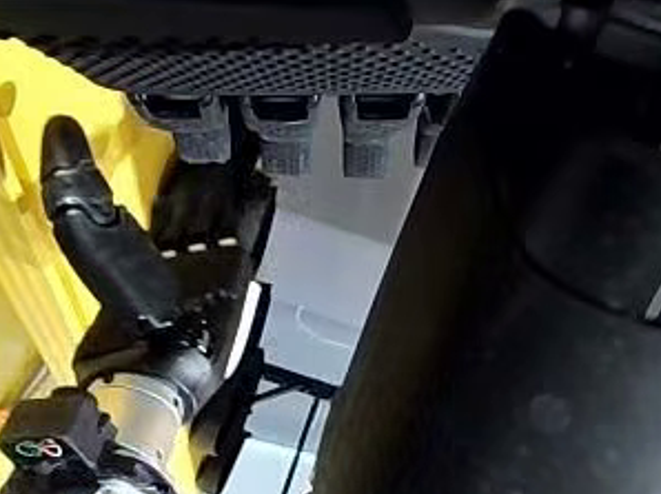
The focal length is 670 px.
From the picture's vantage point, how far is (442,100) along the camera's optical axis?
130 mm

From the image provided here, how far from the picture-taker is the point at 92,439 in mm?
288

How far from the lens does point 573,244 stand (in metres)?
0.057

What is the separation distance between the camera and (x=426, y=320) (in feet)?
0.225

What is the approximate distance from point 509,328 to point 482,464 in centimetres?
1.6

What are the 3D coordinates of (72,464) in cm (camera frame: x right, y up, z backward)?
(-10.8, -9.0, -28.7)

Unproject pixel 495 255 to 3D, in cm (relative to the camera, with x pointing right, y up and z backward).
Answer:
(1.5, -0.1, -6.0)

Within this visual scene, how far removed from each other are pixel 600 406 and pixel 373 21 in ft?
0.136

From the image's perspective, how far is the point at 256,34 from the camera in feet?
0.222

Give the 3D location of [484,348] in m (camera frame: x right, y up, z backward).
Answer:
(0.014, -0.010, -0.063)

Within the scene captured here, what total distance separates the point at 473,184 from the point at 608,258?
1.4 cm

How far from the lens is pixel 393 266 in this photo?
0.252ft

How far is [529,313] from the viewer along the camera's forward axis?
0.060 m

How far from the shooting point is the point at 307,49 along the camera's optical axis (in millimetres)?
78

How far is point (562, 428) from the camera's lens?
0.064 m

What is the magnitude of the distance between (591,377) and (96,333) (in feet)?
1.048
